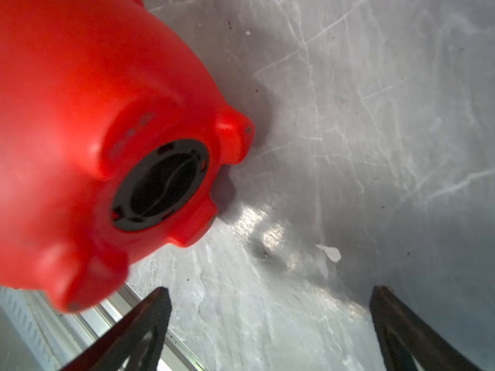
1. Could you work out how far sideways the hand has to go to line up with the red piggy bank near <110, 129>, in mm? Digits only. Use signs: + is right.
-44
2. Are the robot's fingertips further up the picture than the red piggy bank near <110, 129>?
no
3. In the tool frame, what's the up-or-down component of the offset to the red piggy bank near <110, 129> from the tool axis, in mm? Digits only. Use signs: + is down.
-73
